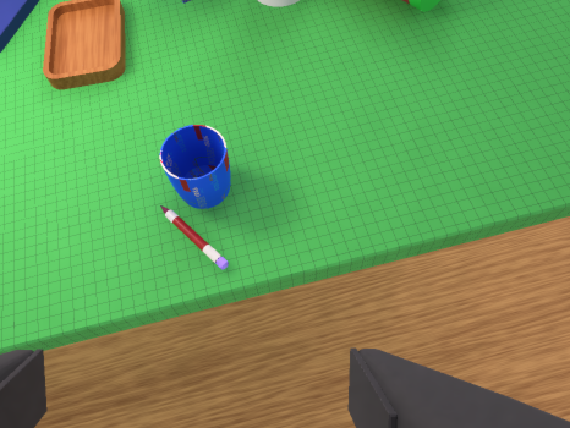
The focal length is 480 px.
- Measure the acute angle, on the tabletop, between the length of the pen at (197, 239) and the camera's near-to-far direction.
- 43°
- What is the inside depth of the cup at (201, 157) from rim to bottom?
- 5.4 cm
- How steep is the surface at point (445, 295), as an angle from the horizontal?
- 0°
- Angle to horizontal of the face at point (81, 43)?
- 0°
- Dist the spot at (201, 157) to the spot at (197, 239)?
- 8.4 cm
